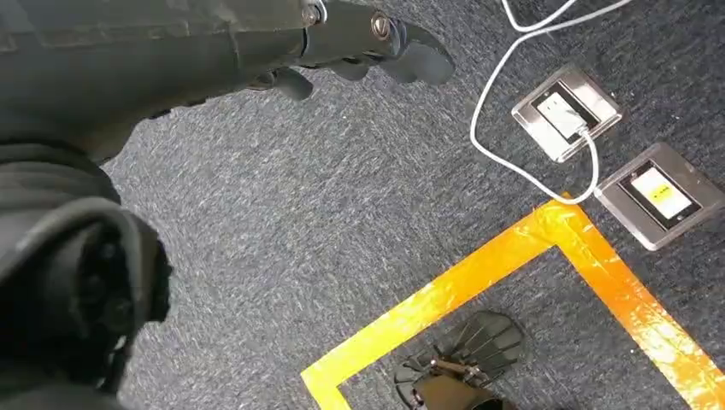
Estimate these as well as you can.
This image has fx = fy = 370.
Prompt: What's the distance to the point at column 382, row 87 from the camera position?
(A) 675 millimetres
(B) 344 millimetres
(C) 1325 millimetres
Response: A

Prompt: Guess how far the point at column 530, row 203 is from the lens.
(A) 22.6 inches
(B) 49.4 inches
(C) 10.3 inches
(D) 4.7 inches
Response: A

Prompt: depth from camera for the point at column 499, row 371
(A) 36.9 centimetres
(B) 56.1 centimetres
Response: B

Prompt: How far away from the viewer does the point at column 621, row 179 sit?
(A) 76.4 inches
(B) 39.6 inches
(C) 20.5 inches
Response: C

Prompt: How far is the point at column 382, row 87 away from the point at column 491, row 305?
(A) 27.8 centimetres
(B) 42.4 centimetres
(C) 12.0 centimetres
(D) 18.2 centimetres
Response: B

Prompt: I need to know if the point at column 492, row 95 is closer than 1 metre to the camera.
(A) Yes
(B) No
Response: A

